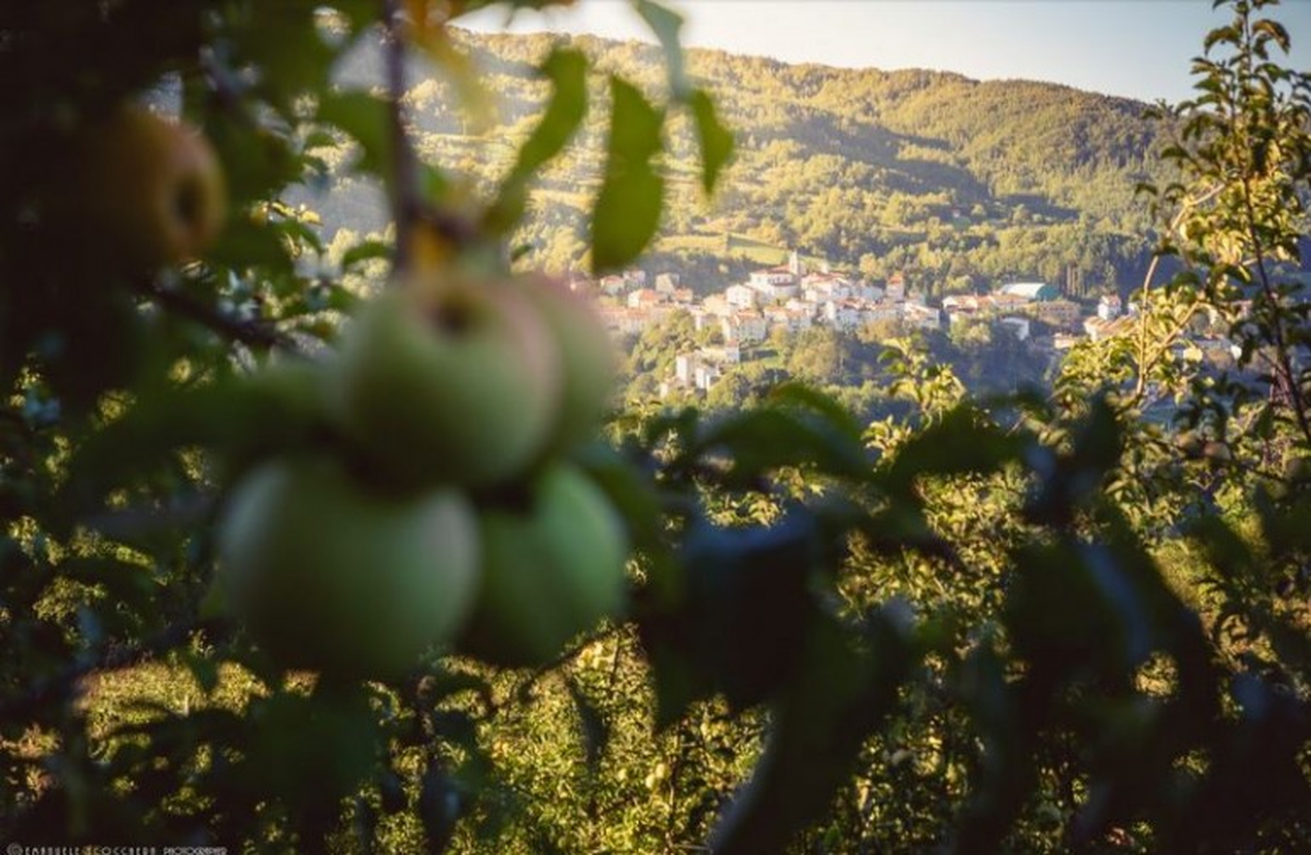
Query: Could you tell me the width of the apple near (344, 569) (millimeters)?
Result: 73 millimeters
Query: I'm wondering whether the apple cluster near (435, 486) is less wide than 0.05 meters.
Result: no
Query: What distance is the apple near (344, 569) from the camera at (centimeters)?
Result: 37 centimeters
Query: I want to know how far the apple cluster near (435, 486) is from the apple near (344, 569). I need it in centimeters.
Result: 3 centimeters
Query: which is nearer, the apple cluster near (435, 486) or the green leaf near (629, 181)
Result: the apple cluster
